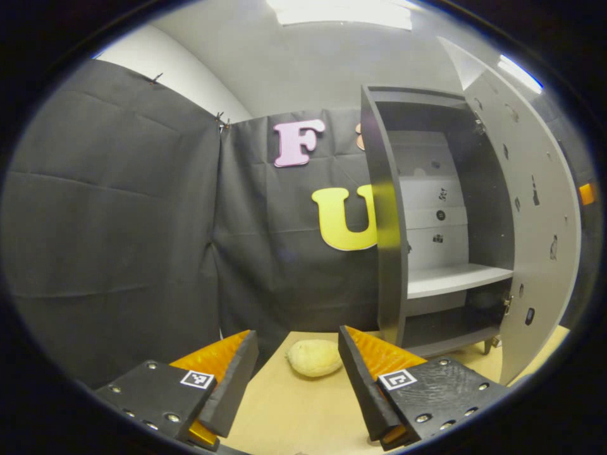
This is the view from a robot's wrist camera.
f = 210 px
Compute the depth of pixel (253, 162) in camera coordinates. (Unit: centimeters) 102.7 centimeters.
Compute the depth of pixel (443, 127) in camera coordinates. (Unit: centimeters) 59.4 centimeters.
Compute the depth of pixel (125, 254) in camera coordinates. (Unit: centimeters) 49.8 centimeters.
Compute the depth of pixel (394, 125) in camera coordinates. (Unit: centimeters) 65.0 centimeters.
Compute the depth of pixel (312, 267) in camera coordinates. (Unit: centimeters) 89.7 centimeters.
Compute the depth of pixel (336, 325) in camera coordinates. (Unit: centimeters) 85.8 centimeters.
